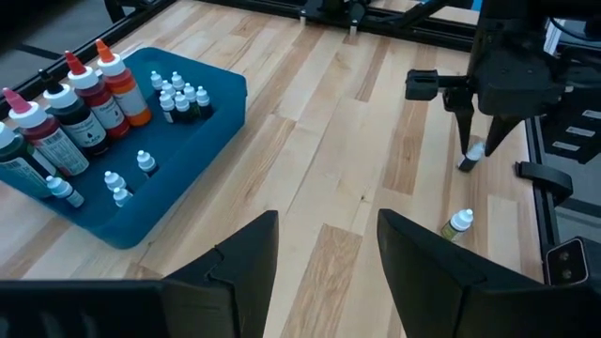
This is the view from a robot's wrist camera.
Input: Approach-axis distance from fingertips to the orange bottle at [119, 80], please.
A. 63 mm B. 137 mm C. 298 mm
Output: C.
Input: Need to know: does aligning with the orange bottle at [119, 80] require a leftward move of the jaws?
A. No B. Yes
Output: B.
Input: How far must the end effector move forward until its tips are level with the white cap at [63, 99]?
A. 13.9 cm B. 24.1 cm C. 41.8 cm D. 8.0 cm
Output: B.
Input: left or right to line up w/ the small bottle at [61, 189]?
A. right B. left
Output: B.
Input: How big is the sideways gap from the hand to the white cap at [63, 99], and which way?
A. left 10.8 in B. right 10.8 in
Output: A.
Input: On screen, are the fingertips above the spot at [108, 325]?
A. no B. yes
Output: B.
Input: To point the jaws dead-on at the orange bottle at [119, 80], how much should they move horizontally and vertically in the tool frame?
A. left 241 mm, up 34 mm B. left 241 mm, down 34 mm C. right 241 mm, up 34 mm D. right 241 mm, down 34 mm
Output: A.
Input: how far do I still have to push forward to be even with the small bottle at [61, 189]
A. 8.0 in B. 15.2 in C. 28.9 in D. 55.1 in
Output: A.
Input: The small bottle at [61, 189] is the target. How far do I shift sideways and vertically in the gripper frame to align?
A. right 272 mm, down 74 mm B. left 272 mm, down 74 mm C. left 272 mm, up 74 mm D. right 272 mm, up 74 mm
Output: B.
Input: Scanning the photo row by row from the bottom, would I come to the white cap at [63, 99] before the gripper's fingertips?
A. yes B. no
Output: B.
